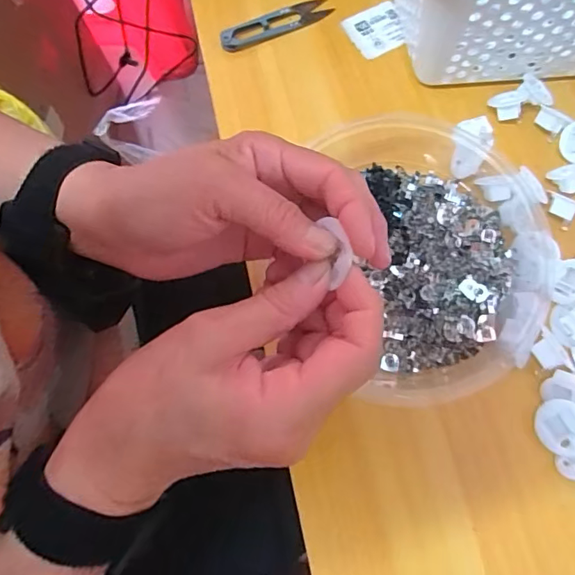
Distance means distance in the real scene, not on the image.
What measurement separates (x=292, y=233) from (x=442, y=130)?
0.582 ft

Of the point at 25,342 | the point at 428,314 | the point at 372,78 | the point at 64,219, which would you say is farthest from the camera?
the point at 372,78

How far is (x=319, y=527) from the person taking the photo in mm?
305

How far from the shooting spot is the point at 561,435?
293 millimetres

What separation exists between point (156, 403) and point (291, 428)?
52mm

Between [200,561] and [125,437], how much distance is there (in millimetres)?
216

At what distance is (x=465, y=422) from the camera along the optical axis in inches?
12.09

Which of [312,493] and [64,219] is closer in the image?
[64,219]

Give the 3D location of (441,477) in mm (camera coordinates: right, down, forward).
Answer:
(95, 112, 304)

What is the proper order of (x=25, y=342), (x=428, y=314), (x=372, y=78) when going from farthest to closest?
(x=372, y=78), (x=428, y=314), (x=25, y=342)

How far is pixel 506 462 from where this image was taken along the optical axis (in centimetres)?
30.6

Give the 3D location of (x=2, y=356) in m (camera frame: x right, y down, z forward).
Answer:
(-0.130, 0.029, 0.262)

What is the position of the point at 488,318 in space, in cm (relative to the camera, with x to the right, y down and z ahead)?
(13.3, 2.0, 31.0)

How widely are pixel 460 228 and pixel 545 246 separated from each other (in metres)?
0.06

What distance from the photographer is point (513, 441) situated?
30.8cm

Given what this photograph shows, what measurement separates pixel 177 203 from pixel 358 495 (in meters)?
0.20

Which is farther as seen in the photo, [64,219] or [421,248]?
[421,248]

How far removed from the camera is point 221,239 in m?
0.26

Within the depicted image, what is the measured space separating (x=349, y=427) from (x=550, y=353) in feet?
0.45

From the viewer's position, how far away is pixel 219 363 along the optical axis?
0.20 metres

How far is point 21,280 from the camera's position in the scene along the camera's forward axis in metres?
0.29

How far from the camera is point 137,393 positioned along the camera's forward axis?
0.21 metres

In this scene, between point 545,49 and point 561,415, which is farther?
point 545,49
